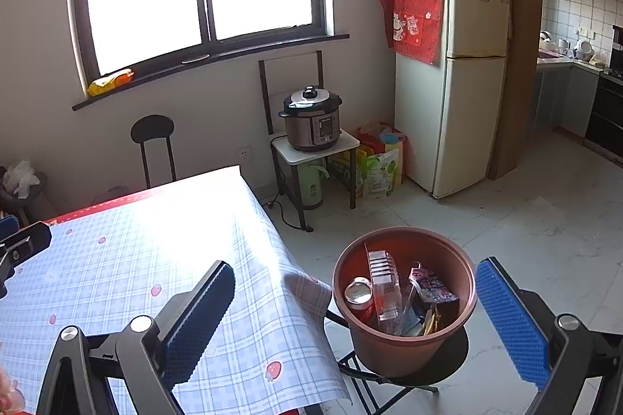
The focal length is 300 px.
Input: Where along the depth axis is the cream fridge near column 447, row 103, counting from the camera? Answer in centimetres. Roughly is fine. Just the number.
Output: 145
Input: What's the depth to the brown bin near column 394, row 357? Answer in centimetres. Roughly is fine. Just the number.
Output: 47
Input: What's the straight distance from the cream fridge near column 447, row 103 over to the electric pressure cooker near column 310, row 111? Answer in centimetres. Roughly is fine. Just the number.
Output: 69
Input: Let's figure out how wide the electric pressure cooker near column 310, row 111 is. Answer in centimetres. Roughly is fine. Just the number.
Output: 28
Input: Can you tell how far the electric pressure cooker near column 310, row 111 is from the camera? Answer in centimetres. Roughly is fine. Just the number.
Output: 134
